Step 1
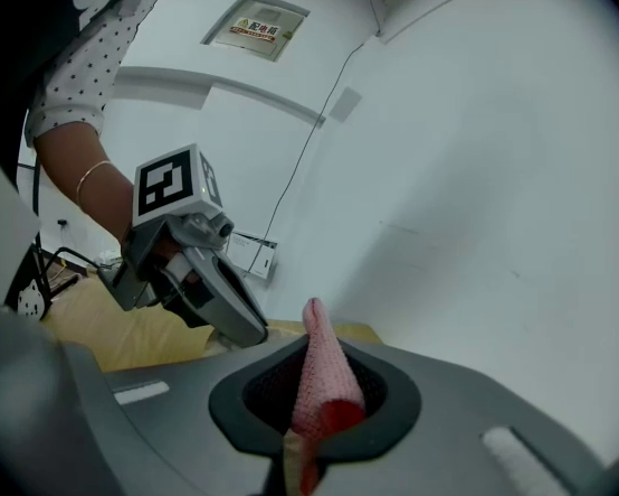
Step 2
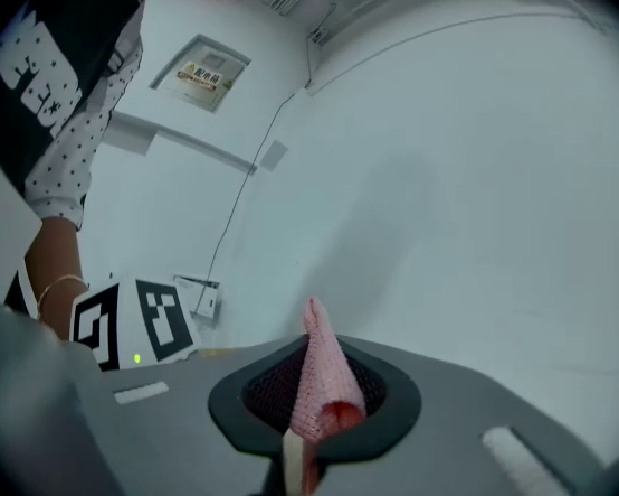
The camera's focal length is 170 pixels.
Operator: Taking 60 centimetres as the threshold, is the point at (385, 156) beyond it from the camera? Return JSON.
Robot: {"value": false}
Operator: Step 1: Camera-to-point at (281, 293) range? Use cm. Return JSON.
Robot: {"value_cm": 95}
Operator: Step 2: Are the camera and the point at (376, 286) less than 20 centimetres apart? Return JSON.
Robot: {"value": false}
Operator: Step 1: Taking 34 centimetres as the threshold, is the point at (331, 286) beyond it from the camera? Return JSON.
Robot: {"value": true}
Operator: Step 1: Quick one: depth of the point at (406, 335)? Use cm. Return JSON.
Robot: {"value_cm": 29}
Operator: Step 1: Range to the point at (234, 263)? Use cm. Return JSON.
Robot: {"value_cm": 97}
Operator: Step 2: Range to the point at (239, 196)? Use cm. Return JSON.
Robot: {"value_cm": 102}
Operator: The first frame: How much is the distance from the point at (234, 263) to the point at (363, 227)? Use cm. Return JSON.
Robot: {"value_cm": 79}
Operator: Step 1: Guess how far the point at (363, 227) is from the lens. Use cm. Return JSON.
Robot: {"value_cm": 48}
